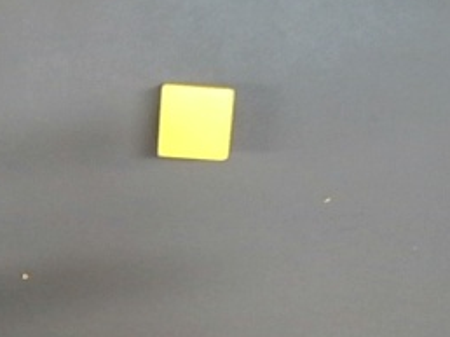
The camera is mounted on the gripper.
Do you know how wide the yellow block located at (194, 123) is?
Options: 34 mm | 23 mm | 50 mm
50 mm
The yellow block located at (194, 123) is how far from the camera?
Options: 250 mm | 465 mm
465 mm
